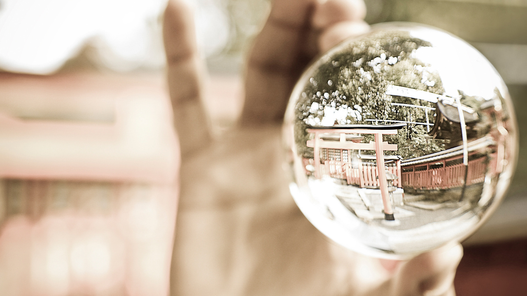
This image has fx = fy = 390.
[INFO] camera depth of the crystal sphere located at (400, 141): 12.4 centimetres
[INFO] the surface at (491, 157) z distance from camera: 13.1 centimetres
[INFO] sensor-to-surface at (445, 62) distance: 13.3 centimetres
